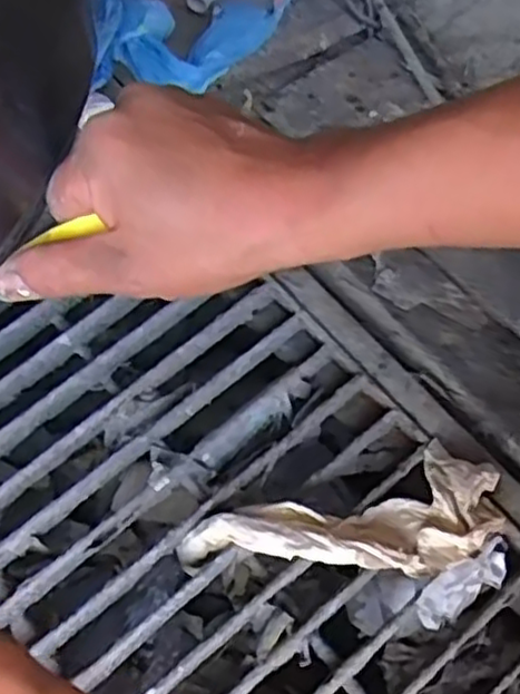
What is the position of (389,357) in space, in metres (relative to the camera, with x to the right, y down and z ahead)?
(0.118, 0.009, 0.678)

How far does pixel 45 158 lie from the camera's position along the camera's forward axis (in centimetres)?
33.7

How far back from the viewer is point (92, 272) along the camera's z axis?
0.332 meters

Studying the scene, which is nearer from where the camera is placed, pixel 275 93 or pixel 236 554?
pixel 236 554

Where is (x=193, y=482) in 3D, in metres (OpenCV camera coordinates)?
(-0.058, 0.118, 0.658)

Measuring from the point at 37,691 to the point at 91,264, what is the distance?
176mm

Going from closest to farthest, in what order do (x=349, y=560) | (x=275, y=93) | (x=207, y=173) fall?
(x=207, y=173) → (x=349, y=560) → (x=275, y=93)

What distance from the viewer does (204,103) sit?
0.340 metres

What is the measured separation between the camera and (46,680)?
0.311 meters

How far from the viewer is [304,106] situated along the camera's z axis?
33.05 inches

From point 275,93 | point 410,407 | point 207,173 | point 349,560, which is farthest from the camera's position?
point 275,93

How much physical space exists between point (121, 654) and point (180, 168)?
1.399ft

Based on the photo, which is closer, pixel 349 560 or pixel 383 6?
pixel 349 560

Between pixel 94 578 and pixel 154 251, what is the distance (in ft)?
2.398

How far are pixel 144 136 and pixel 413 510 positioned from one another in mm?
406

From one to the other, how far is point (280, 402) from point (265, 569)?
0.470 feet

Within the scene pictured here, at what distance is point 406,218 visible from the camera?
30.3 cm

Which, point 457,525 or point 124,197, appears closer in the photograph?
point 124,197

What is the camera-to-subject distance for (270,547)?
59.6 centimetres

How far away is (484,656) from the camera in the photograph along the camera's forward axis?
0.642m

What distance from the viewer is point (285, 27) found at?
0.884m

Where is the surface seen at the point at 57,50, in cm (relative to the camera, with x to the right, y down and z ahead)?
(-9.0, -13.2, 33.7)

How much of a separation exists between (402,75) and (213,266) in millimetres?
636
